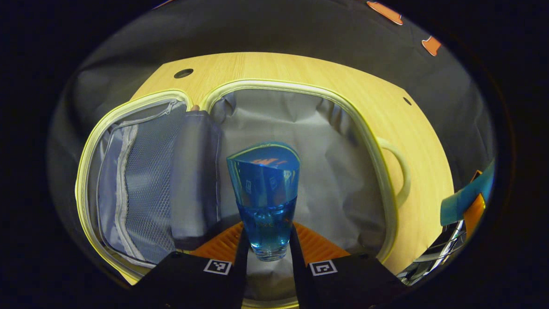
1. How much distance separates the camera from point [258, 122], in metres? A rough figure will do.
Its depth is about 0.21 m.
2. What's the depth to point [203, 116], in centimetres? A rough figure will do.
It's roughly 14 cm from the lens.
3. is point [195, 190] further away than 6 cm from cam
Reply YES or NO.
YES
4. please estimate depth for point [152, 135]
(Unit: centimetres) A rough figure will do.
The depth is 15 cm.
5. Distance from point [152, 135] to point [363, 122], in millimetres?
Approximately 282 mm.
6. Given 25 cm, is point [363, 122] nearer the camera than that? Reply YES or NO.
YES
